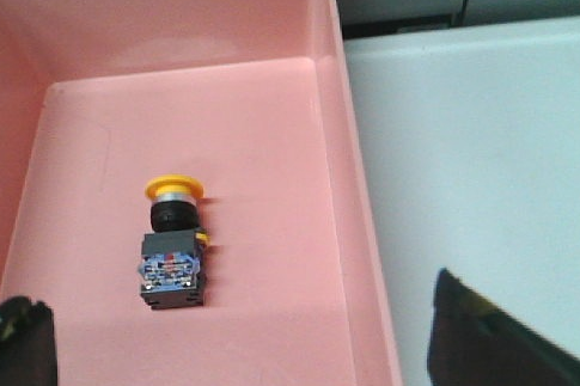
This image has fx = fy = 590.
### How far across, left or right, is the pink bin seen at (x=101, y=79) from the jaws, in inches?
left 4.2 in

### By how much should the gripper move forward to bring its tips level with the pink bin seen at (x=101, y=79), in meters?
approx. 0.371 m

